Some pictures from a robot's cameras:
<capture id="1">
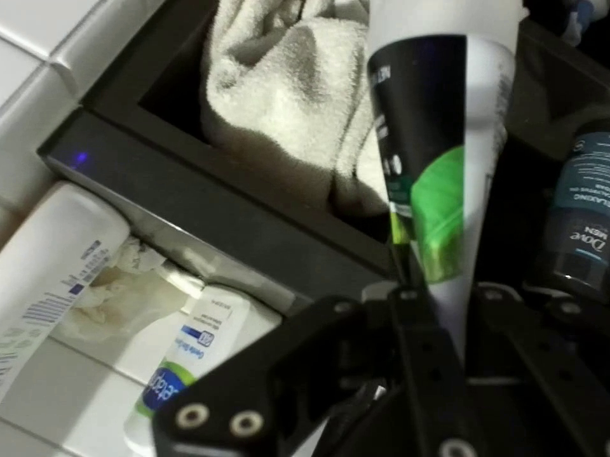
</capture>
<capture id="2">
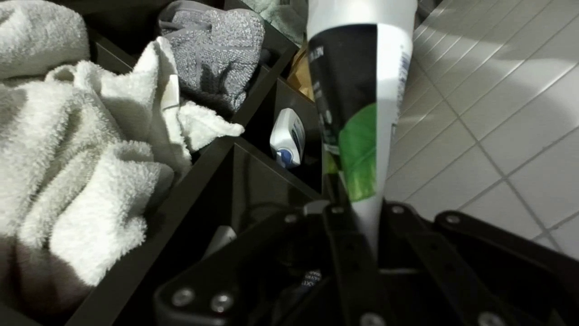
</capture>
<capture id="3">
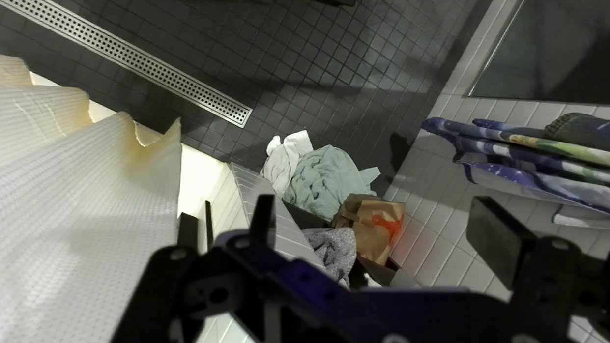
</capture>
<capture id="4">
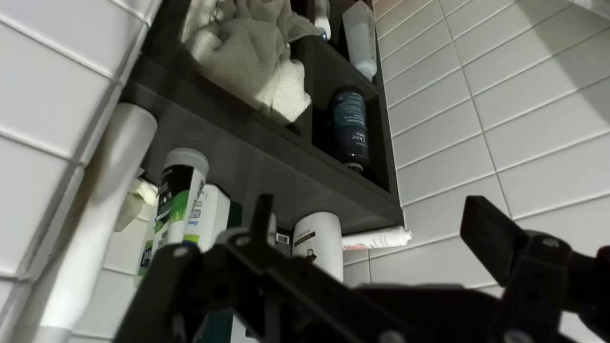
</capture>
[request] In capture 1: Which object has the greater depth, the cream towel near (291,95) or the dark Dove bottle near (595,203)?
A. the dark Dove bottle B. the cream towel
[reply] A
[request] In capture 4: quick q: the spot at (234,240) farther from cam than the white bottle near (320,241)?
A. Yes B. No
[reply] B
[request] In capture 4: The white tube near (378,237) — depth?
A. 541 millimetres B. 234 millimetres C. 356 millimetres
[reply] A
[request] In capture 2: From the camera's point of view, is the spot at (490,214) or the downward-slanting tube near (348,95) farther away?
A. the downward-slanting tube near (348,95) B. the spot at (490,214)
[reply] B
